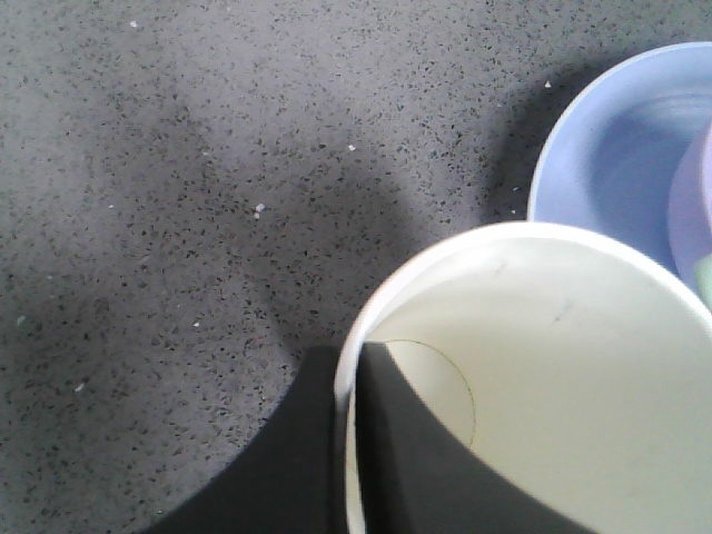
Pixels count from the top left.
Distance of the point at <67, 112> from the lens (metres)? 0.260
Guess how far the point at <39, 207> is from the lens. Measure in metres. 0.245
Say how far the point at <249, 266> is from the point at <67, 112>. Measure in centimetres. 11.5
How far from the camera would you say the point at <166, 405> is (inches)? 8.7
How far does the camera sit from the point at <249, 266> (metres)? 0.241
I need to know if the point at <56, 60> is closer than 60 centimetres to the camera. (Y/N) Y
